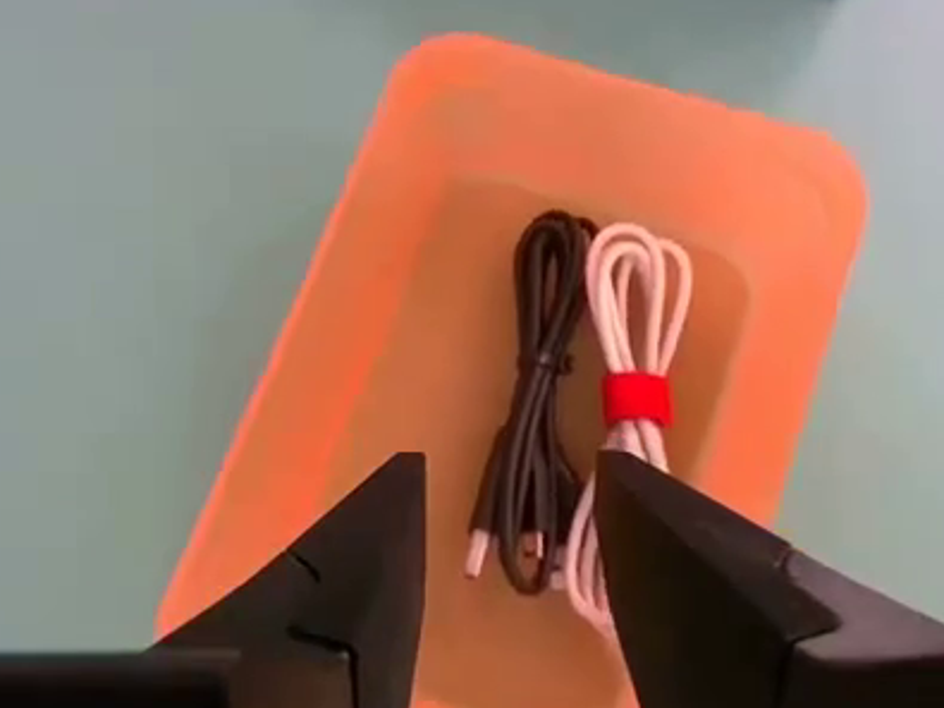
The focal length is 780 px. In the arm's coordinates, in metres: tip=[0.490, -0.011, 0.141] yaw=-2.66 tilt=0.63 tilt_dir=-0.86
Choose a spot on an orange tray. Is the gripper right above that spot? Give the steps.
Orange tray: at (409, 247)
Spot straight below the gripper: (560, 527)
Offset right in the image ≈ -0.049 m
Offset up in the image ≈ 0.094 m
Image right, in the arm's axes = (cos(yaw), sin(yaw)) = (cos(-2.66), sin(-2.66)) = (-0.886, -0.463)
Image up, in the arm's axes = (-sin(yaw), cos(yaw)) = (0.463, -0.886)
Move = offset right × image right + offset up × image up = -0.049 × (-0.886, -0.463) + 0.094 × (0.463, -0.886) = (0.087, -0.061) m
Goal = tip + move = (0.490, -0.011) + (0.087, -0.061) = (0.577, -0.072) m
Distance to move = √(0.087² + (-0.061)²) = 0.106 m
Lined up (within 0.02 m)? 0.106 ≥ 0.02, so no
